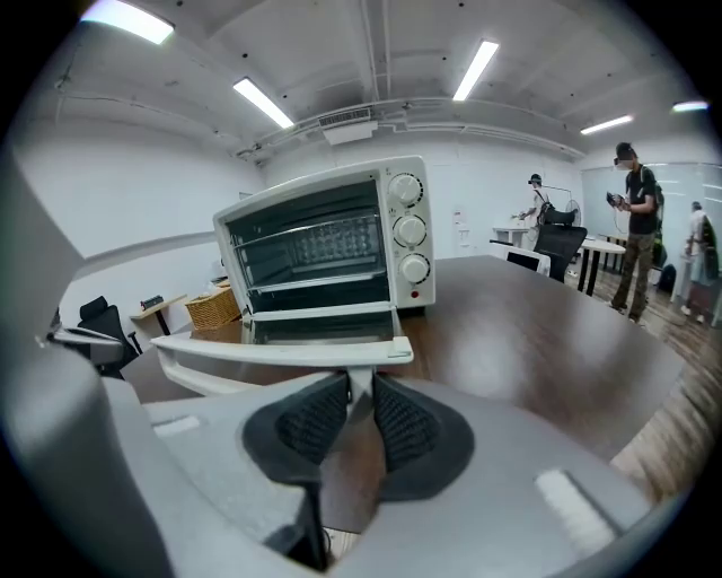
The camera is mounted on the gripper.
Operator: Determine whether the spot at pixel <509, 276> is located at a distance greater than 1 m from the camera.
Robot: no
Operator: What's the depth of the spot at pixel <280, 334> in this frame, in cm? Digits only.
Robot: 30.5
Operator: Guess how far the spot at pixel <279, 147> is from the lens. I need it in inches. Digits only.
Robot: 111.4
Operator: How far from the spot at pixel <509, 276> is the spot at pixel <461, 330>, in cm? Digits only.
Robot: 34.5
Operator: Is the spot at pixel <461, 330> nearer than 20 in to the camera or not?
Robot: yes
